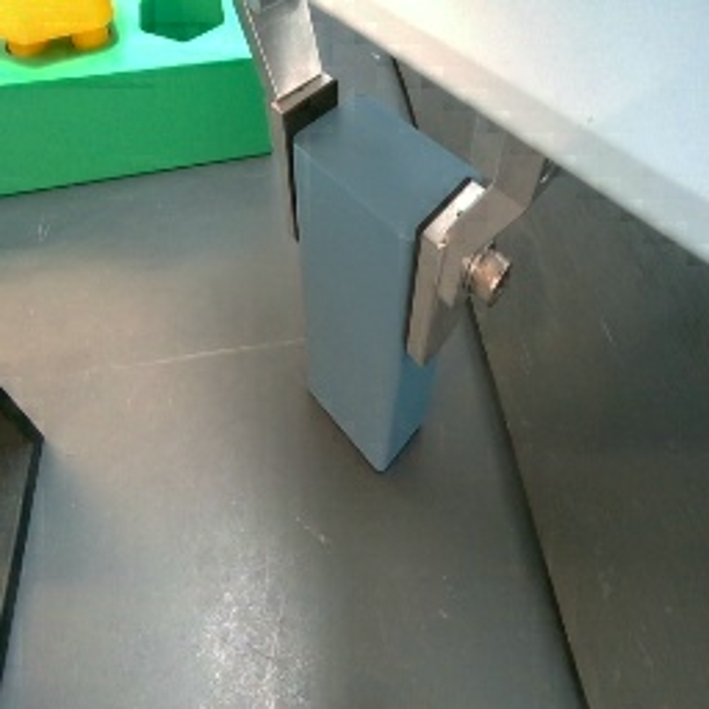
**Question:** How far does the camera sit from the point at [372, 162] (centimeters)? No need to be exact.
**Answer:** 13 cm

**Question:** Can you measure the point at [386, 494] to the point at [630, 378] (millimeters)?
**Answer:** 103 mm

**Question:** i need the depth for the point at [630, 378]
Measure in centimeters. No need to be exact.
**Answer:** 17 cm

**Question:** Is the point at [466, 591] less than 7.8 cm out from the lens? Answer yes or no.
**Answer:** no

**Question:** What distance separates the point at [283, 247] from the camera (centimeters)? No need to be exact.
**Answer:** 25 cm

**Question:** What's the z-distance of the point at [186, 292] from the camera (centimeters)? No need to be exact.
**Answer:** 23 cm

